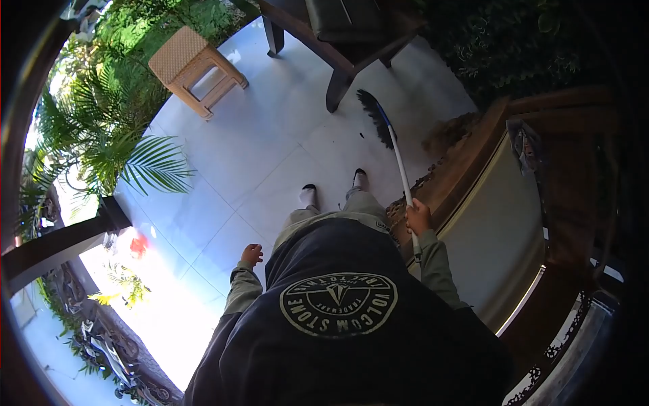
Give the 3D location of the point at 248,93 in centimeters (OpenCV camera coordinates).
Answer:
(-46.0, -78.4, 122.2)

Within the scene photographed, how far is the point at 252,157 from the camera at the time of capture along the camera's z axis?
4.253ft

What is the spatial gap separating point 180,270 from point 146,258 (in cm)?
44.8

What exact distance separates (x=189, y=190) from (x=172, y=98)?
82.8 cm

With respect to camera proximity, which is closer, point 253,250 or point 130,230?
point 253,250

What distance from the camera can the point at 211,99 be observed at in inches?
40.14

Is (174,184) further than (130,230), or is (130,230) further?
(130,230)

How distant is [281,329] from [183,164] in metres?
1.494

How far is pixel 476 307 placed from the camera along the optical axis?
2.313 ft

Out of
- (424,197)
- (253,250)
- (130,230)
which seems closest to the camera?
(253,250)

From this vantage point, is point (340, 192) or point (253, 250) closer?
point (253, 250)

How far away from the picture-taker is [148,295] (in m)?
1.604

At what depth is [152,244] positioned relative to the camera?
139.6 cm

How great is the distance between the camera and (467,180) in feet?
2.305

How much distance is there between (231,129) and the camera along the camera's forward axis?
124.8 centimetres

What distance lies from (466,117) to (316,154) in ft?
3.580

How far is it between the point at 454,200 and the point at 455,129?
0.694 metres

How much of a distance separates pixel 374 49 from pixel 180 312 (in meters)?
2.621

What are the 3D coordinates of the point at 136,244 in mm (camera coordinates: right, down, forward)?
(-1537, 318, 1265)

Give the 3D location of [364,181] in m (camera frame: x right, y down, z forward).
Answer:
(0.320, -0.170, 1.331)

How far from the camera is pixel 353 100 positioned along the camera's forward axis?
3.907 feet

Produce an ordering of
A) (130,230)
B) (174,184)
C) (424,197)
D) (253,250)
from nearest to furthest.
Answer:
(253,250) < (424,197) < (174,184) < (130,230)

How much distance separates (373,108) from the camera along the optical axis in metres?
1.216
